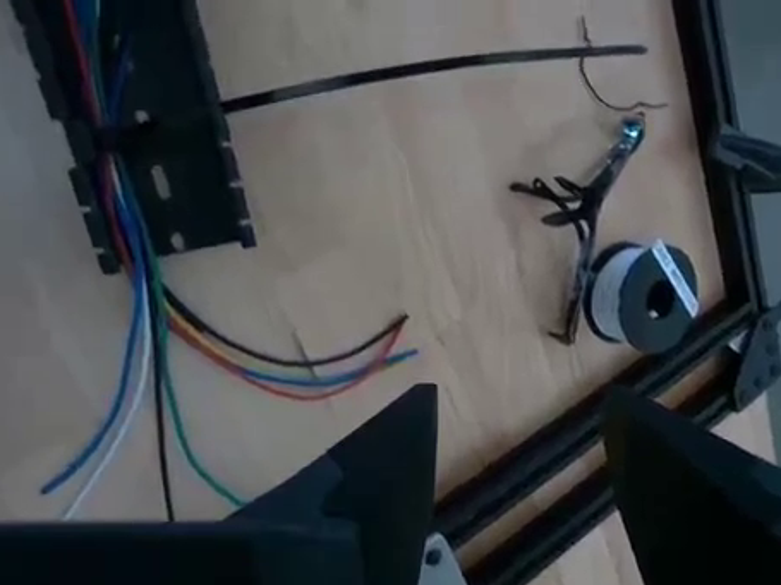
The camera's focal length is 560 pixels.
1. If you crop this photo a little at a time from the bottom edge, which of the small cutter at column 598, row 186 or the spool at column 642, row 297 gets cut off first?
the spool
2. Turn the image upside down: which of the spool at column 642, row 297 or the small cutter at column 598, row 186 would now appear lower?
the small cutter
